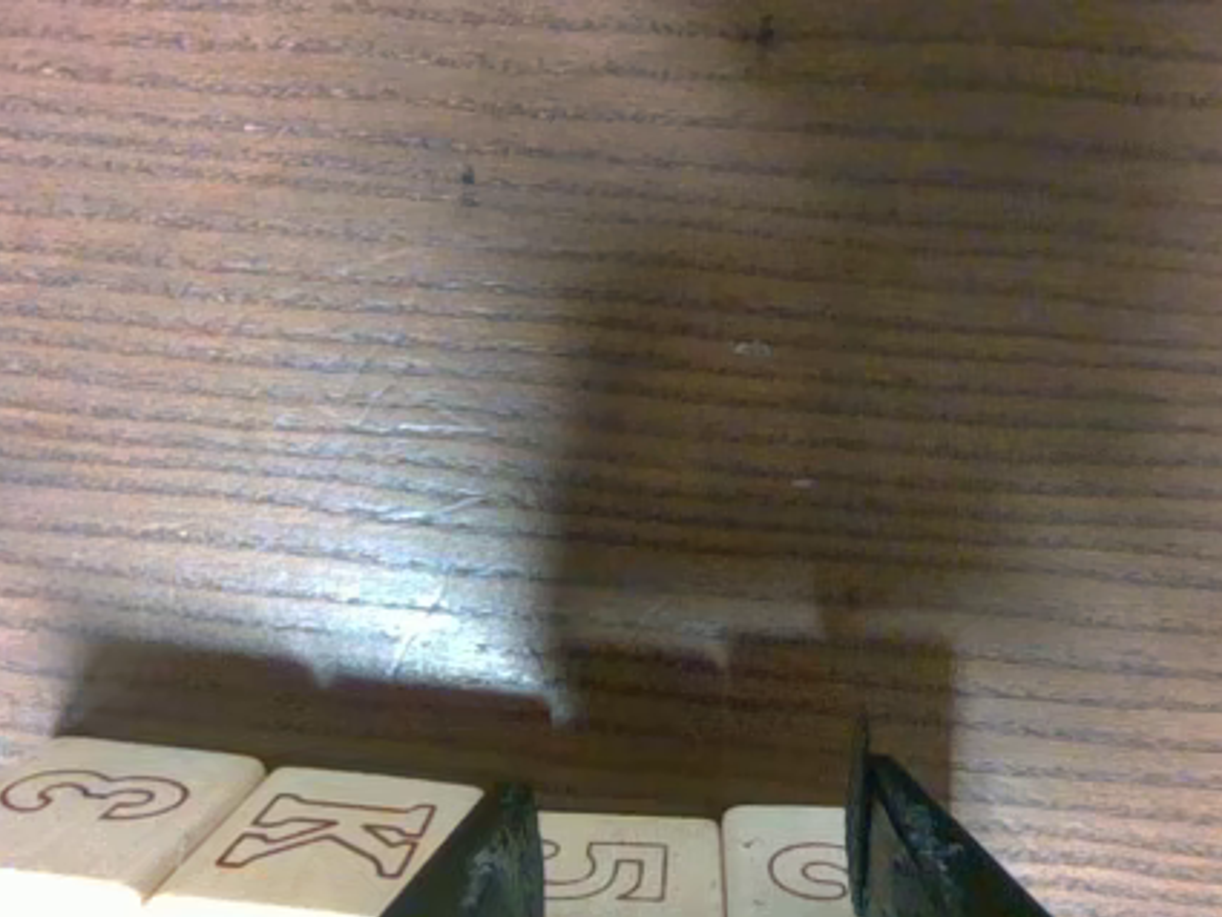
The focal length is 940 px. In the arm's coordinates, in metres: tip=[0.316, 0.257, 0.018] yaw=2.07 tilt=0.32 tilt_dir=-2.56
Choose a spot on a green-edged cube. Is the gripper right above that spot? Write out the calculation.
Green-edged cube: pixel (634, 906)
Spot straight below the gripper: (678, 757)
Gap right in the picture ≈ -0.004 m
Gap up in the picture ≈ -0.010 m
Picture right, in the arm's axes = (cos(yaw), sin(yaw)) = (cos(2.07), sin(2.07)) = (-0.479, 0.878)
Picture up, in the arm's axes = (-sin(yaw), cos(yaw)) = (-0.878, -0.479)
Move = gap right × picture right + gap up × picture up = -0.004 × (-0.479, 0.878) + (-0.010) × (-0.878, -0.479) = (0.011, 0.001) m
Target = tip + move = (0.316, 0.257) + (0.011, 0.001) = (0.327, 0.258) m
Distance to move = √(0.011² + 0.001²) = 0.011 m
Lined up (within 0.02 m)? 0.011 < 0.02, so yes
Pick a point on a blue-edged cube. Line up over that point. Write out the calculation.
Blue-edged cube: pixel (789, 898)
Spot straight below the gripper: (678, 757)
Gap right in the picture ≈ 0.014 m
Gap up in the picture ≈ -0.009 m
Picture right, in the arm's axes = (cos(yaw), sin(yaw)) = (cos(2.07), sin(2.07)) = (-0.479, 0.878)
Picture up, in the arm's axes = (-sin(yaw), cos(yaw)) = (-0.878, -0.479)
Move = gap right × picture right + gap up × picture up = 0.014 × (-0.479, 0.878) + (-0.009) × (-0.878, -0.479) = (0.001, 0.017) m
Target = tip + move = (0.316, 0.257) + (0.001, 0.017) = (0.317, 0.274) m
Distance to move = √(0.001² + 0.017²) = 0.017 m
Lined up before moving (within 0.02 m)? 0.017 < 0.02, so yes
